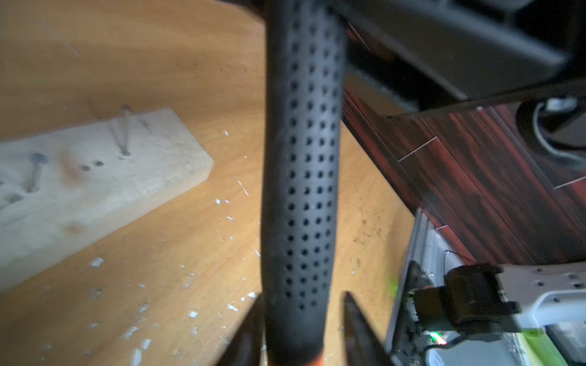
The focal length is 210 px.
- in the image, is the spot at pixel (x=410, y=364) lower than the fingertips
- Yes.
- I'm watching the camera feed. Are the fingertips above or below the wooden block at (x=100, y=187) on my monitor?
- The fingertips appear below the wooden block at (x=100, y=187) in the photo.
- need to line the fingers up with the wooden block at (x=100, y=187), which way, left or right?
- For alignment with the wooden block at (x=100, y=187), the direction of travel is left.
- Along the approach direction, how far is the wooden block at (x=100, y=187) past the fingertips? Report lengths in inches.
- The forward distance from the fingertips along the gripper's pointing direction to the wooden block at (x=100, y=187) is 3.3 inches.
